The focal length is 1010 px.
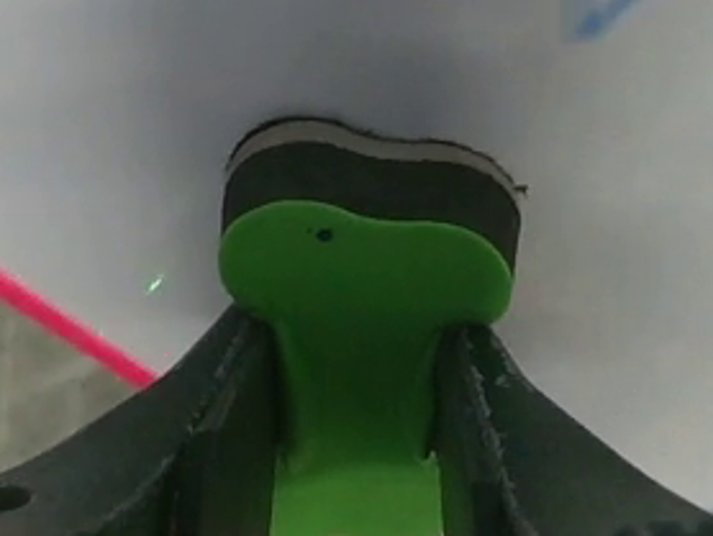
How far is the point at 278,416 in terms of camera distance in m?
0.139

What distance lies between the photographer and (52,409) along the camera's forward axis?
22.5 centimetres

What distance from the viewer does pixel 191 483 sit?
0.278 ft

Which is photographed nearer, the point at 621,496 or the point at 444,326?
the point at 621,496

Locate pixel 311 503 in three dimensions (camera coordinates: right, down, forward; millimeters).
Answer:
(-6, 35, 151)

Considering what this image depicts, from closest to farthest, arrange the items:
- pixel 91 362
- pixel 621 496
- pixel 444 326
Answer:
pixel 621 496, pixel 444 326, pixel 91 362

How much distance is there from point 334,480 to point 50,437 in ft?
0.335

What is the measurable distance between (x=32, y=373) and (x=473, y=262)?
0.125 metres

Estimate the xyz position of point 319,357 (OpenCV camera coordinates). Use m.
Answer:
(-0.005, 0.012, 0.137)

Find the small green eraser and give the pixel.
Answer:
(357, 321)

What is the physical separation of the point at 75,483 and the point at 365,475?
2.82 inches

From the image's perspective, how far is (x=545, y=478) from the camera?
0.275 feet

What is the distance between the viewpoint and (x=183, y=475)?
85 mm

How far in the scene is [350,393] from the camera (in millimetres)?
140

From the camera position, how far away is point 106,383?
227 mm

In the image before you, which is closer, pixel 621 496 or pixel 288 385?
pixel 621 496

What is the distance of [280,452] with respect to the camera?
0.147 metres

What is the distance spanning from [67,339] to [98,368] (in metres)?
0.011
